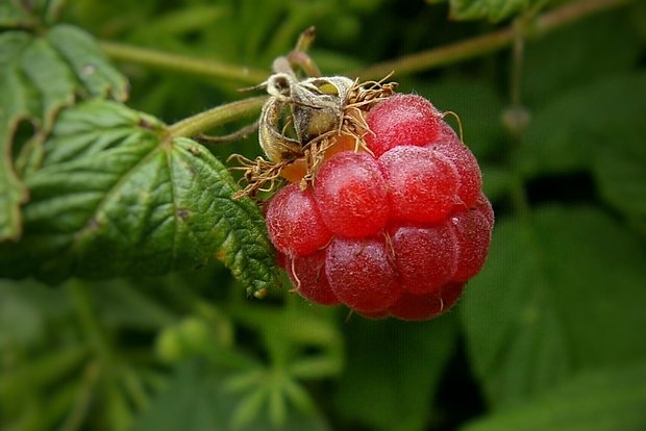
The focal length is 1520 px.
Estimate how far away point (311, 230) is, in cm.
10.4
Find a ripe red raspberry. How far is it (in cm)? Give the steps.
Position in the image: (388, 220)
Endpoints: (302, 295), (467, 149)
Apparent span = sqrt((467 - 302)^2 + (295 - 149)^2) = 220 px
Actual span: about 1.5 cm
Depth = focal length * actual span / apparent span = 1520 * 1.5 / 220 = 10.4 cm
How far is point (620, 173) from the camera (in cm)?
15.5
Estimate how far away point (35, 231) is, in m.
0.12
